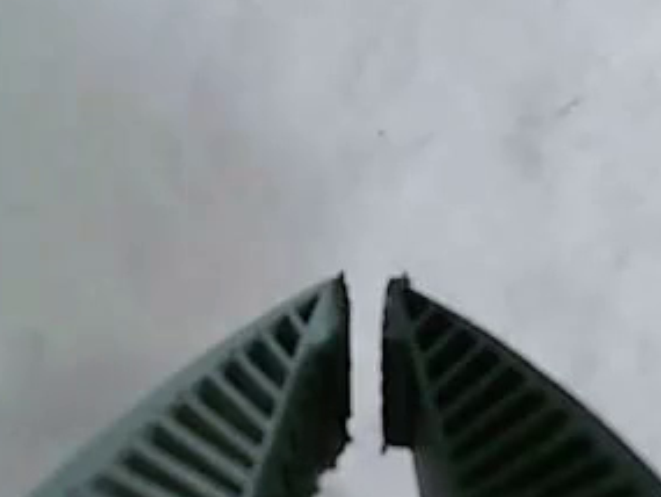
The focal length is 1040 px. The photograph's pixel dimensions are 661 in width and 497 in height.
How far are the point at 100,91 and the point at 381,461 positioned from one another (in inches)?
2.88

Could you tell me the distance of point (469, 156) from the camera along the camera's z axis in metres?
0.167

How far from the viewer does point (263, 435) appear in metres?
0.104

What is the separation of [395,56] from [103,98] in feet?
0.156

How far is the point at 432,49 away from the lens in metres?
0.169

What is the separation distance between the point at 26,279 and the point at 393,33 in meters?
0.070

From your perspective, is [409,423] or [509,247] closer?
[409,423]

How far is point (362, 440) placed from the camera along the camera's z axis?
16.4 centimetres

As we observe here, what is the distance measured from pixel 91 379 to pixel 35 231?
0.025m

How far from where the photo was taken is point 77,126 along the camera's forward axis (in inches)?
6.71

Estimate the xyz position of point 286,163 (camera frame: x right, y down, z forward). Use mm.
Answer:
(-7, -14, 168)

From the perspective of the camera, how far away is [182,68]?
17.0 centimetres

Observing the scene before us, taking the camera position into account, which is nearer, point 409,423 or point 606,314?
point 409,423

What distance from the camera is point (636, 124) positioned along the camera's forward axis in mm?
166

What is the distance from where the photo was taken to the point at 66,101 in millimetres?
171

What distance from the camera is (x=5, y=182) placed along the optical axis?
17.0cm

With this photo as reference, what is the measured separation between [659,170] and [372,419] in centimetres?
6.0

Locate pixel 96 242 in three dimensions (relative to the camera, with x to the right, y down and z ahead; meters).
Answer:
(-0.037, -0.001, 0.169)

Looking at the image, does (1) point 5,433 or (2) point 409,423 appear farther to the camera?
(1) point 5,433

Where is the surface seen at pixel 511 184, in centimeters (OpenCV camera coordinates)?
(2.9, -1.0, 16.6)
